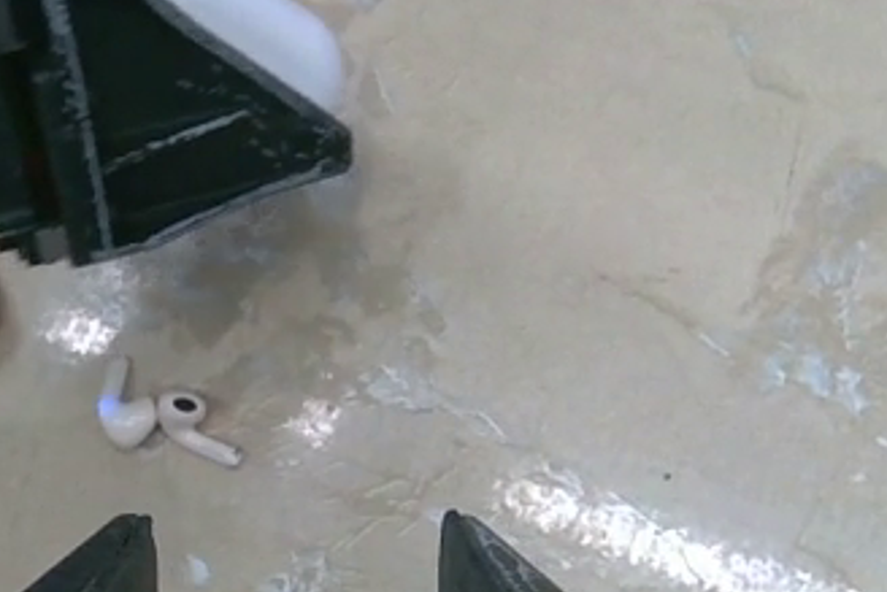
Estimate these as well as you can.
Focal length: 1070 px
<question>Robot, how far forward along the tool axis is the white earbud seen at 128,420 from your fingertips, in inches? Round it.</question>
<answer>5</answer>
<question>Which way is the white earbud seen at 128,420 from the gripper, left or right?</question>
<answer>left</answer>
